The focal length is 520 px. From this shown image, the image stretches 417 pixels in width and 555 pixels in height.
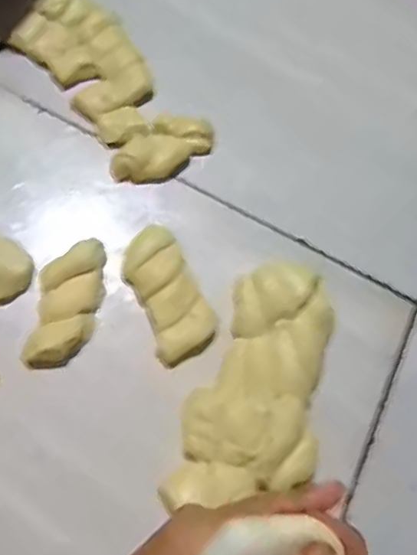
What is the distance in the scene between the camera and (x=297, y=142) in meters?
0.76

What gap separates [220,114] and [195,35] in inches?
4.50

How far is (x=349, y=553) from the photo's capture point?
27.1cm

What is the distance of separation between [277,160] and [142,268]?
1.265ft

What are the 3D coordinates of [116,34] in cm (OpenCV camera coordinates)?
(-9.8, -26.3, 53.6)

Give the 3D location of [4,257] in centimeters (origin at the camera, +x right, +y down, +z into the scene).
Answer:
(-17.4, -1.7, 43.4)

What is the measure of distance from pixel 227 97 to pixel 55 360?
1.436ft

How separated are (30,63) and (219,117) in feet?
0.89

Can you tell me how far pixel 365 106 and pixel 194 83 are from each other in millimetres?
258

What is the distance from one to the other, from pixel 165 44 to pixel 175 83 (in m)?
0.05

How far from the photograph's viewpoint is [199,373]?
45.0cm

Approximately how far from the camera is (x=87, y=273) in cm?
45.2

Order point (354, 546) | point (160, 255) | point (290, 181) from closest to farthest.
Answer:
1. point (354, 546)
2. point (160, 255)
3. point (290, 181)

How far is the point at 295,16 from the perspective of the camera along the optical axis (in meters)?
0.66

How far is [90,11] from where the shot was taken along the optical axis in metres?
0.54

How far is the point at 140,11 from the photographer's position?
1.881 ft

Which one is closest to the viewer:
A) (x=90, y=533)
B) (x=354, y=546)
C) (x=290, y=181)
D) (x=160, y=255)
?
(x=354, y=546)

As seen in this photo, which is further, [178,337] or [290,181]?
[290,181]

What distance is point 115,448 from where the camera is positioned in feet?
1.44

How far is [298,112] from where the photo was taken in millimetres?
739

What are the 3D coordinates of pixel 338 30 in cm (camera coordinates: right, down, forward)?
(17.4, -33.3, 69.3)

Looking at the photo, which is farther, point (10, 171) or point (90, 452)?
point (10, 171)

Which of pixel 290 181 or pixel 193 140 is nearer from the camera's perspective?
pixel 193 140
